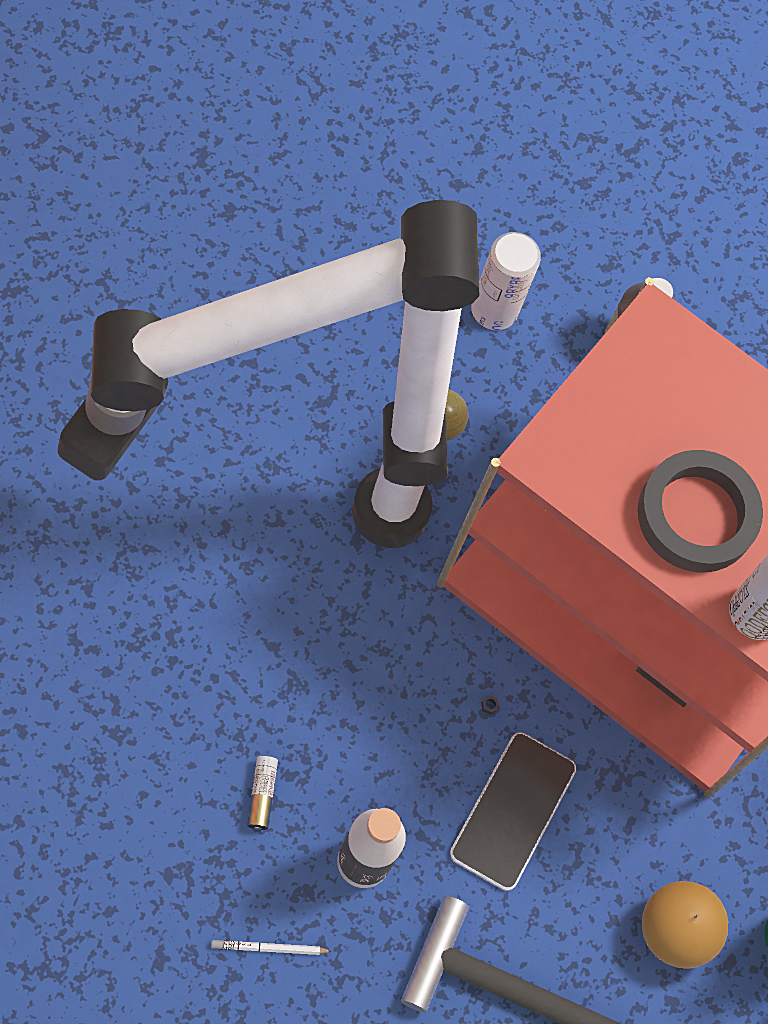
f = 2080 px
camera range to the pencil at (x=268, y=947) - 2.00 meters
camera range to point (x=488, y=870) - 2.06 meters
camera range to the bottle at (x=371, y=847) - 1.92 meters
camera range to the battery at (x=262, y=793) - 2.05 meters
